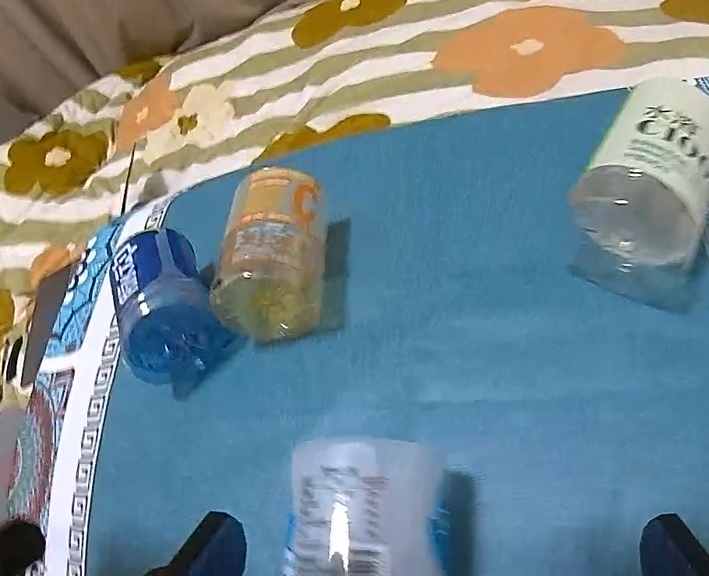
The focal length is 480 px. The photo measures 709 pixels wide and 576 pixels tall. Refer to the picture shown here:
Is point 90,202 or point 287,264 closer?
point 287,264

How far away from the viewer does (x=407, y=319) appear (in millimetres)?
206

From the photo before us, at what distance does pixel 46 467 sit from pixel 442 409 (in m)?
0.284

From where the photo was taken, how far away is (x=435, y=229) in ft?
0.732

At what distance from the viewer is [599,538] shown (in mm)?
134

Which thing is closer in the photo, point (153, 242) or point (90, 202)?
point (153, 242)

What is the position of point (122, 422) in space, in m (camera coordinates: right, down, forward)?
(-0.140, 0.071, 0.250)

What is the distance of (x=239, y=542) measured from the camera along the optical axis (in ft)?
0.308

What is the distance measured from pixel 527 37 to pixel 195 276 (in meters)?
0.618

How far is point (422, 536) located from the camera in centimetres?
12.2

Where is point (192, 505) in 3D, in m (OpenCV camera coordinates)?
(-0.081, 0.099, 0.202)

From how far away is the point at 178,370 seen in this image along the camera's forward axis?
0.246 m

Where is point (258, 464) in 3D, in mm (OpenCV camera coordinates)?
(-45, 76, 198)

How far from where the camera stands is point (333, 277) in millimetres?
240

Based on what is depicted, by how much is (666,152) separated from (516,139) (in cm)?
9.5

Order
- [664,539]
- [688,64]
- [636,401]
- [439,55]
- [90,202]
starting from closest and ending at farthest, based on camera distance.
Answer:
[664,539]
[636,401]
[688,64]
[439,55]
[90,202]

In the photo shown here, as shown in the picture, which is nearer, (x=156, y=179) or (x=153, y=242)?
(x=153, y=242)

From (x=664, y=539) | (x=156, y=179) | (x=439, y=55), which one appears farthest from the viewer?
(x=156, y=179)

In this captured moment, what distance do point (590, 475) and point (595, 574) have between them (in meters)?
0.037

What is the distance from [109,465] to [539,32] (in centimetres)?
73.8

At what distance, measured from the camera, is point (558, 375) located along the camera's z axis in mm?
171

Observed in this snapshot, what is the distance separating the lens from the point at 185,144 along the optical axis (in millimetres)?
832

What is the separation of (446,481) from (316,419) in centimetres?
6.2
